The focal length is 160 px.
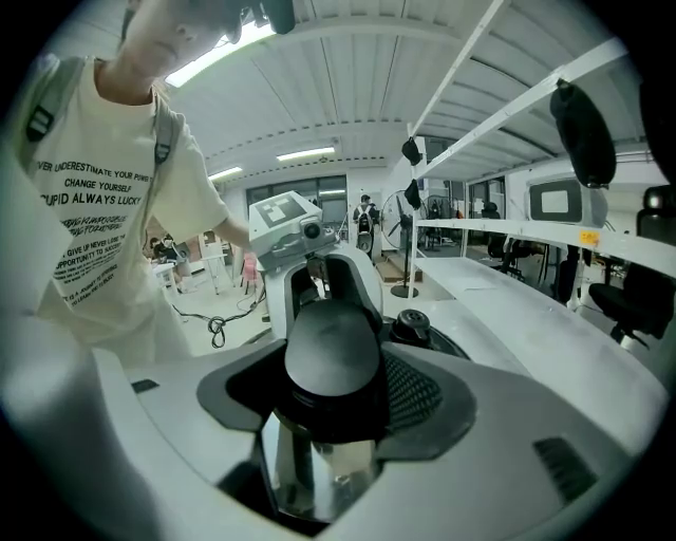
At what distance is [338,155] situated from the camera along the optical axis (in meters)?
3.860

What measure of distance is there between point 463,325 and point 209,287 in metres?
4.235

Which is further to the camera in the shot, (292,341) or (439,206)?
(439,206)

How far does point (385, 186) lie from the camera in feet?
13.883

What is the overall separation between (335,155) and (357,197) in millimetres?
1314

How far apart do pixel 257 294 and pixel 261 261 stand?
105.22 inches

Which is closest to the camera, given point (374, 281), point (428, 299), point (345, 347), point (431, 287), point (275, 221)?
point (345, 347)

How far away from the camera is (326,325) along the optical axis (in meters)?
0.107

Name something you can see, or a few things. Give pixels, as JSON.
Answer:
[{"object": "black valve knob", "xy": [411, 328]}]

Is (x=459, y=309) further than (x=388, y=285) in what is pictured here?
No

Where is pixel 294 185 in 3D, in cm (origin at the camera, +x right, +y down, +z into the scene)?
(-134.5, -265.7, 481.4)

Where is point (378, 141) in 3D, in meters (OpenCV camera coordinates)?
(0.984, -2.854, 3.016)

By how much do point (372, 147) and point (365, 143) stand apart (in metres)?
0.282

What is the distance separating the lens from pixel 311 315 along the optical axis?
0.108m

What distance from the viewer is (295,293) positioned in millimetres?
168

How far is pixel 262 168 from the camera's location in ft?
13.660

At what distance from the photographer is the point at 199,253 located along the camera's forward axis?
4338 mm

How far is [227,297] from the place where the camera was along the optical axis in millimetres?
2433
